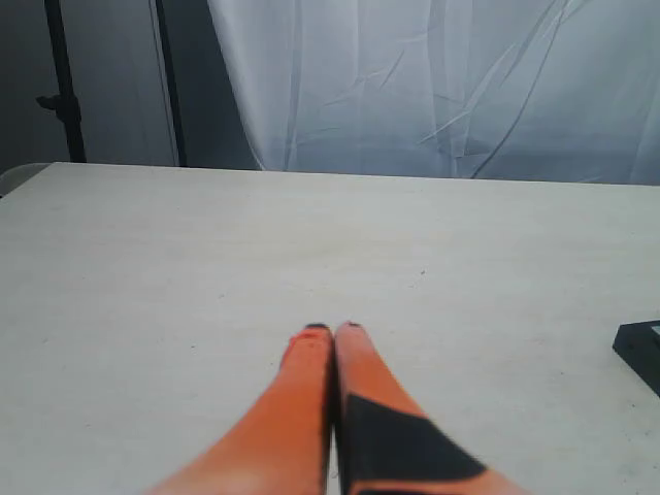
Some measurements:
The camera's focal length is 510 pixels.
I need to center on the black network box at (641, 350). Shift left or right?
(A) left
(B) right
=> B
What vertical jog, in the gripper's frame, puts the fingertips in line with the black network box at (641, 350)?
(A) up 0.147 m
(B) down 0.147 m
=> B
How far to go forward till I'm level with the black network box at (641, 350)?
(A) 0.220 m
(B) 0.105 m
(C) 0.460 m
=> A
